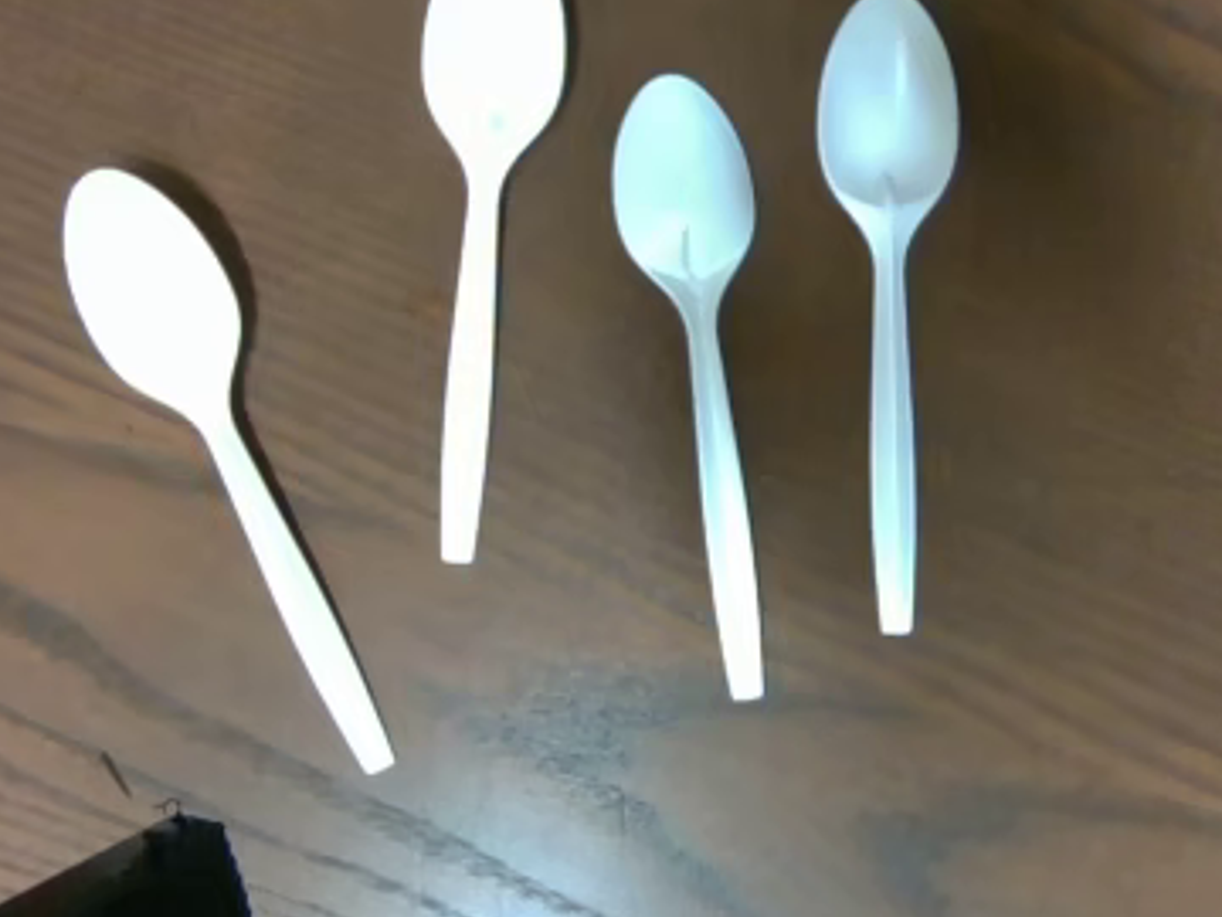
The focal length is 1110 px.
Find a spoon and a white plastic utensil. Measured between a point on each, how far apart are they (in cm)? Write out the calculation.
Spoon: pixel (147, 280), depth ≈ 28.2 cm
White plastic utensil: pixel (683, 195), depth ≈ 29.1 cm
Offset across the image ≈ 14.0 cm
Depth offset = 29.1 − 28.2 = 0.9 cm
Distance = √(offset across the image² + depth offset²) = √(14.0² + 0.9²) = 14.0 cm
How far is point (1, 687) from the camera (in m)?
0.283
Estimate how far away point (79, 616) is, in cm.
28.5
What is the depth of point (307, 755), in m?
0.284
